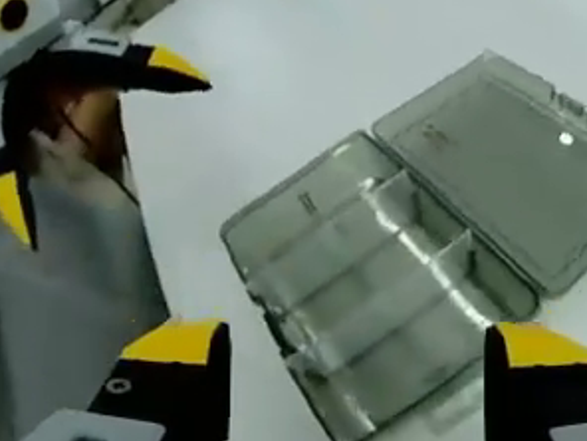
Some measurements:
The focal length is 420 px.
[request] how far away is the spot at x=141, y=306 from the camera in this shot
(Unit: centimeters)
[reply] ~35.1 centimeters
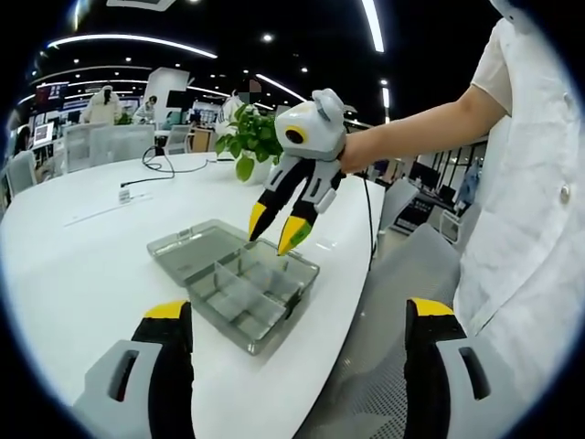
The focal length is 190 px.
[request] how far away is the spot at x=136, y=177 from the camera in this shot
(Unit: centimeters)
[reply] ~53.9 centimeters
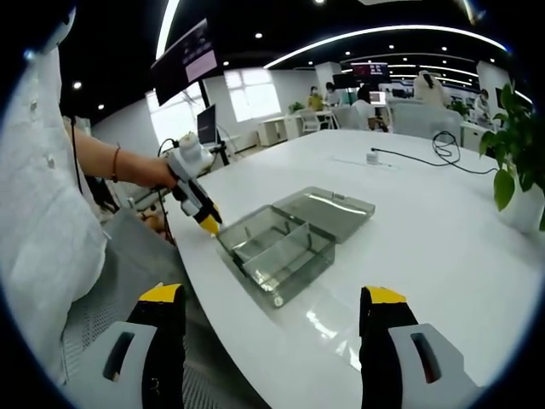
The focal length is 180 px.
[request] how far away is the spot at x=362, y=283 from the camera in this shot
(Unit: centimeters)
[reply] ~20.2 centimeters
